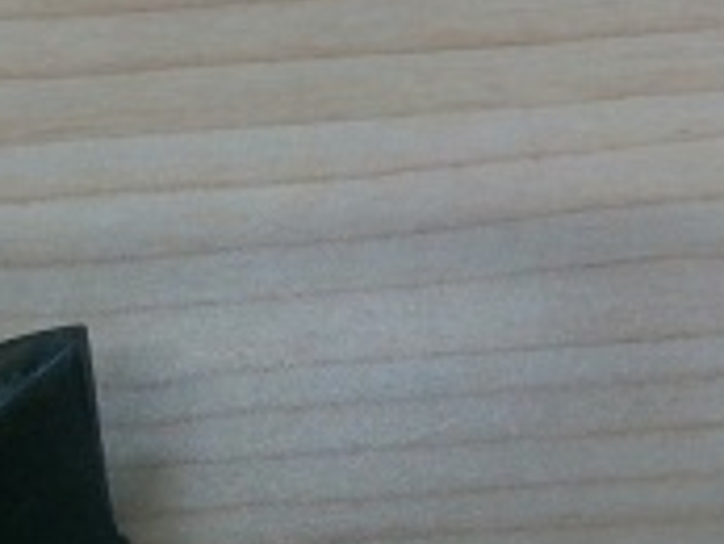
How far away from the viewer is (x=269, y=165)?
4.56 inches

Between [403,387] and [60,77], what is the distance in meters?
0.063

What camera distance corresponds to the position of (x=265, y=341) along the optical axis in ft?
0.342

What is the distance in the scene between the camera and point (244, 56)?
0.124m

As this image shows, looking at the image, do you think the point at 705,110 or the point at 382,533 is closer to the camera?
the point at 382,533

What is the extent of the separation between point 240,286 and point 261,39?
0.122 feet

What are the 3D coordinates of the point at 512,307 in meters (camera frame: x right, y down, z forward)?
(0.018, 0.004, 0.103)

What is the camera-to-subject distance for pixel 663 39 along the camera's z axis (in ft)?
0.397

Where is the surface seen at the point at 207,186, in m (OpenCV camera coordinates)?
(-0.019, -0.010, 0.115)

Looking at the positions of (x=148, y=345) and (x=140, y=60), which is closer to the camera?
(x=148, y=345)

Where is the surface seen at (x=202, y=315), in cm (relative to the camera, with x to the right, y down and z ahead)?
(-1.8, 0.5, 10.6)

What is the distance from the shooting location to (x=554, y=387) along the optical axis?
0.098 metres

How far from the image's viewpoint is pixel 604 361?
9.9cm

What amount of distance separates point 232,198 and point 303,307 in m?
0.018

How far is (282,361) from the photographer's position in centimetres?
10.3

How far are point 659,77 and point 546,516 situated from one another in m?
0.061

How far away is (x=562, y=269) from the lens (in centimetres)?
10.5

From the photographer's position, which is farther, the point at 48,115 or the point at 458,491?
the point at 48,115

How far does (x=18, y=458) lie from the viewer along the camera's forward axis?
0.234 feet

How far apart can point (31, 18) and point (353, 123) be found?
48 millimetres
